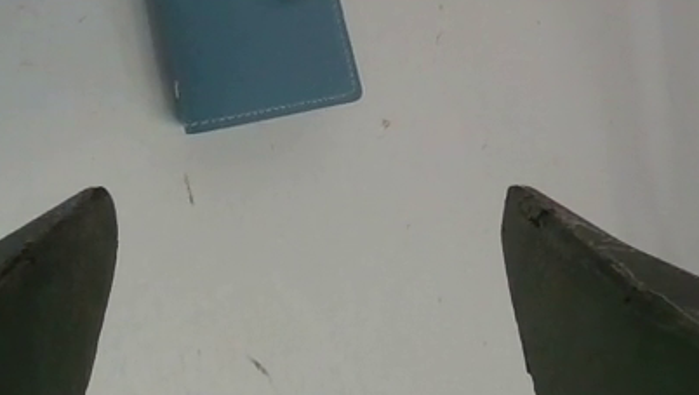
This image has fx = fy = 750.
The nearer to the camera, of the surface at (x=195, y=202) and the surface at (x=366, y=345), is the surface at (x=195, y=202).
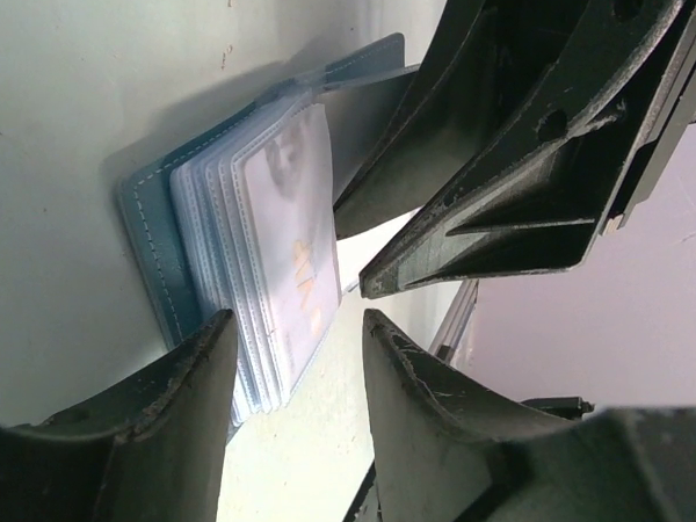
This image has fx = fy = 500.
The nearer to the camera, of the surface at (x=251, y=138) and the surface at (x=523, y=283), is the surface at (x=251, y=138).
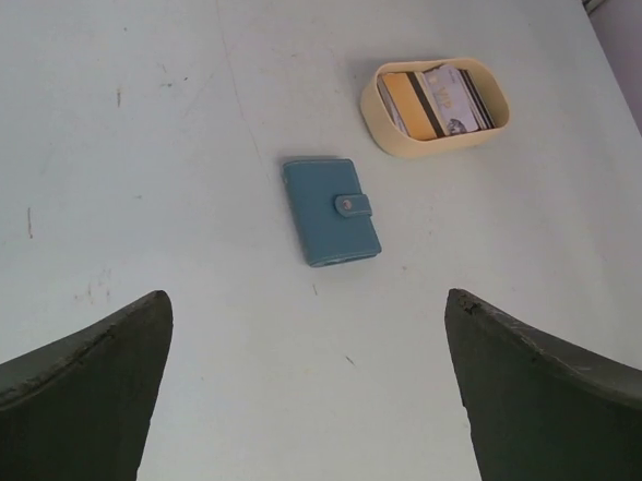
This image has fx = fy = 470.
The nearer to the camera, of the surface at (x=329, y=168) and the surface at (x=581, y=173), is the surface at (x=329, y=168).
